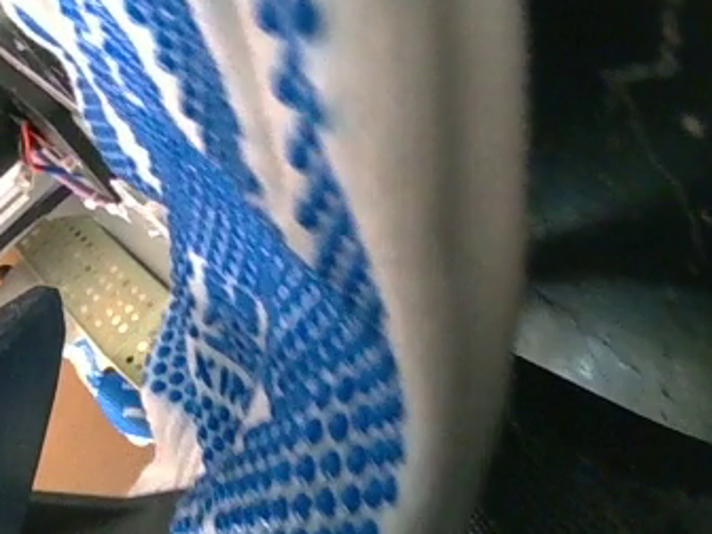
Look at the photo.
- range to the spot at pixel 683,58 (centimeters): 6
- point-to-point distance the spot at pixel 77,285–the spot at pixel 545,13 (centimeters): 79
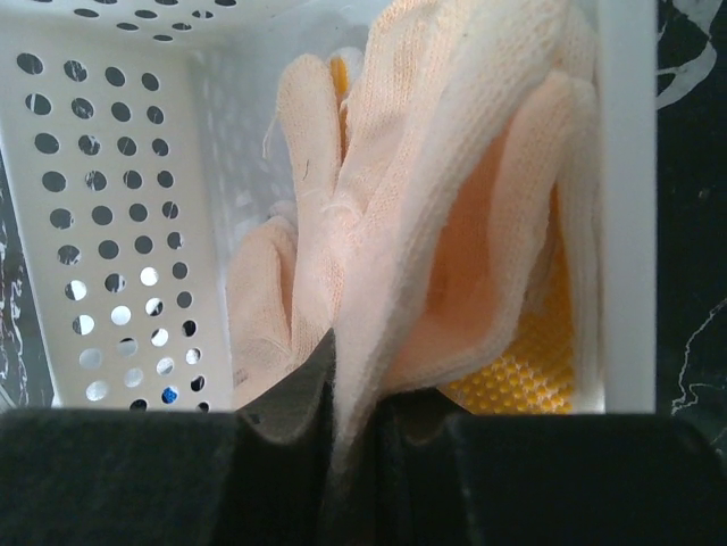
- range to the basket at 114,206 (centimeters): 20
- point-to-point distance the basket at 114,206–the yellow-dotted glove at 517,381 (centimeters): 18
